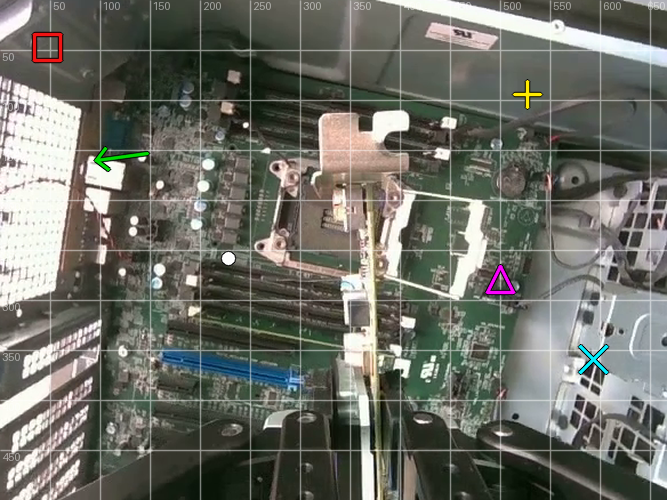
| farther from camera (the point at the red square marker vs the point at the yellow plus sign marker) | the point at the yellow plus sign marker |
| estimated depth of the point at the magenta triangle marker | 0.312 meters |
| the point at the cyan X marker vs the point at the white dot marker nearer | the point at the cyan X marker |
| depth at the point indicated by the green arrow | 0.277 meters |
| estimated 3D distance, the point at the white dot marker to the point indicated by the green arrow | 0.104 meters |
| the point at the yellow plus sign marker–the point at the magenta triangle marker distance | 0.123 meters |
